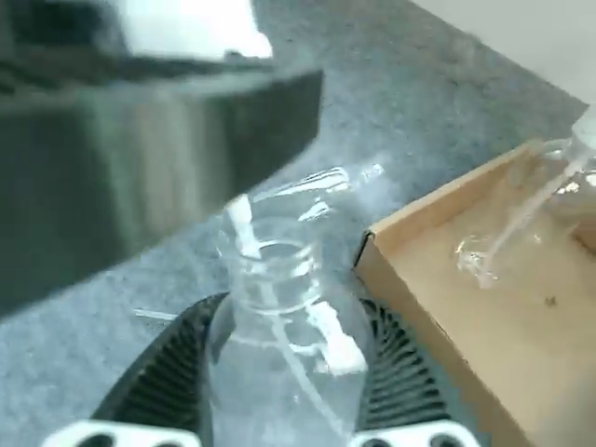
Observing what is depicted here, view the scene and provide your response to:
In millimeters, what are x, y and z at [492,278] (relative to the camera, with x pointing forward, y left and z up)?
(259, -113, -34)

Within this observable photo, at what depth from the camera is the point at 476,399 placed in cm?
19.5

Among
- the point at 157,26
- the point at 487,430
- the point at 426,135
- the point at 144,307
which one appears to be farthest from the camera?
the point at 426,135

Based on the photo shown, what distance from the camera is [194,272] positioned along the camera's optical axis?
240 mm

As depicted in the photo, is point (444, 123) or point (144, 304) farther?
point (444, 123)

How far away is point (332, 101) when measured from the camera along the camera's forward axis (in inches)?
13.23

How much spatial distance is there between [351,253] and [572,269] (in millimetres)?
143

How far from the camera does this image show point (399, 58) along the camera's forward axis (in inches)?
14.97

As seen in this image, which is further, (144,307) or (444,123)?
(444,123)

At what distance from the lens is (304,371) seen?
0.099 meters

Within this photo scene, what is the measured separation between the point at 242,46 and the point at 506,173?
0.795ft

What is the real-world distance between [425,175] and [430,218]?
5.9cm

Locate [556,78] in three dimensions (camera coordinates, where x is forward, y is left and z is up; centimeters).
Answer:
(38.2, -22.5, 13.2)

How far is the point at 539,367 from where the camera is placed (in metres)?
0.231

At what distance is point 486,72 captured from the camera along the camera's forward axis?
384 millimetres

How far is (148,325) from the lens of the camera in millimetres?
220

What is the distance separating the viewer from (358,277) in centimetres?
25.0

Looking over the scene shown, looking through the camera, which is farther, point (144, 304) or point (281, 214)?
point (281, 214)

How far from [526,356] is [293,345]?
0.188m

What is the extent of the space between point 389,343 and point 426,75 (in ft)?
1.054

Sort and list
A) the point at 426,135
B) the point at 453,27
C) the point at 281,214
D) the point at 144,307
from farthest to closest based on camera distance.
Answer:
the point at 453,27 > the point at 426,135 > the point at 281,214 > the point at 144,307

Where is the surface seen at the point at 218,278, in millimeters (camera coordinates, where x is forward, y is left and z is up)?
(239, 51, -31)
